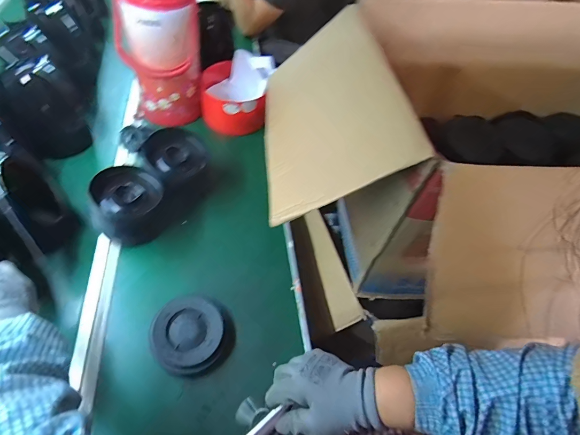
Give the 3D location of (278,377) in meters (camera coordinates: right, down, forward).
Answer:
(-0.016, 0.205, 0.421)

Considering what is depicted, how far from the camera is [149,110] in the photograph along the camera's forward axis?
0.80 metres

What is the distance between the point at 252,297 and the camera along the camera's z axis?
0.58 metres

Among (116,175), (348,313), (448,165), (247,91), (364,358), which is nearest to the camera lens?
(448,165)

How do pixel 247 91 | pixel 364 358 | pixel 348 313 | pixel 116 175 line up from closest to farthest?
pixel 116 175, pixel 348 313, pixel 364 358, pixel 247 91

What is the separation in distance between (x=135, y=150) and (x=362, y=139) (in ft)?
1.78

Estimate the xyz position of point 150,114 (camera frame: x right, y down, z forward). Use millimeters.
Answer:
(-357, -263, 808)

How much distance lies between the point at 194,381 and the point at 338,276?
1.112 feet

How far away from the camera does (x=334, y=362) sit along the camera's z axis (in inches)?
16.25

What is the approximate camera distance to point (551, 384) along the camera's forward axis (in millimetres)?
324

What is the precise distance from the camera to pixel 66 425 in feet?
0.74

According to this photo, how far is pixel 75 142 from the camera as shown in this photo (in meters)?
0.72

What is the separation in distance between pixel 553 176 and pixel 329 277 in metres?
0.41

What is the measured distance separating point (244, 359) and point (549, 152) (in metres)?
0.78

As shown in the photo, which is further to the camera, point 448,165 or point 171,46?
point 171,46

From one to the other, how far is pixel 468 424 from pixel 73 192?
2.508 feet

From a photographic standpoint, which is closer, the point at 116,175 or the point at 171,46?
the point at 116,175

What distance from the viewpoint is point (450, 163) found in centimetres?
38.2

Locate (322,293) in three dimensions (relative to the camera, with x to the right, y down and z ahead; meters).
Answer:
(0.066, 0.160, 0.698)

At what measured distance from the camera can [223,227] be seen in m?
0.65

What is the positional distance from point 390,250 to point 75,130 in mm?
719

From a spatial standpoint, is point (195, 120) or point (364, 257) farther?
point (195, 120)

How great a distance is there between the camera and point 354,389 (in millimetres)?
380
